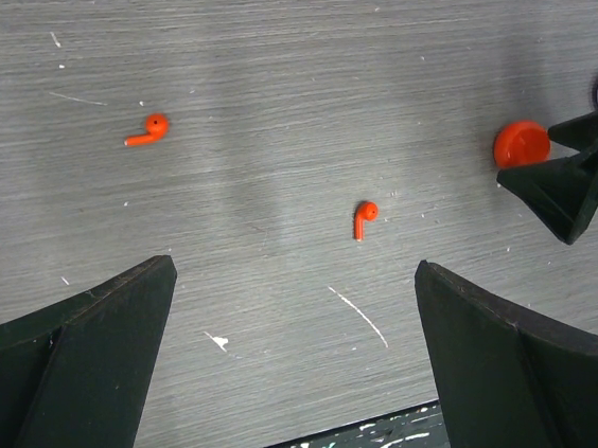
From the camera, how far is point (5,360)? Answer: The camera is separated from point (5,360) by 6.4 cm.
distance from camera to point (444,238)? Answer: The distance from the camera to point (444,238) is 36.3 cm.
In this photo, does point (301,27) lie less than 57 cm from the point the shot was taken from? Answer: yep
